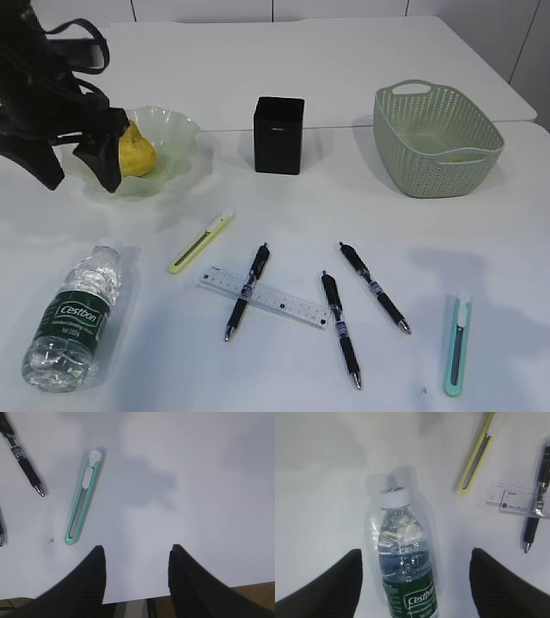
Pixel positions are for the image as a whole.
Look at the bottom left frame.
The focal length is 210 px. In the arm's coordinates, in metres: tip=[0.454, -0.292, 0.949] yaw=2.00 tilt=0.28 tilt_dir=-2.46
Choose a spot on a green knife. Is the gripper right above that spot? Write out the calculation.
Green knife: pixel (84, 498)
Where the gripper would land: (142, 507)
Offset right in the image ≈ -0.075 m
Offset up in the image ≈ 0.014 m
Image right, in the arm's axes = (cos(yaw), sin(yaw)) = (cos(2.00), sin(2.00)) = (-0.416, 0.909)
Image up, in the arm's axes = (-sin(yaw), cos(yaw)) = (-0.909, -0.416)
Move = offset right × image right + offset up × image up = -0.075 × (-0.416, 0.909) + 0.014 × (-0.909, -0.416) = (0.018, -0.074) m
New position = tip + move = (0.454, -0.292) + (0.018, -0.074) = (0.472, -0.366) m
Length of the move = √(0.018² + (-0.074)²) = 0.076 m
Lined up (within 0.02 m)? 0.076 ≥ 0.02, so no
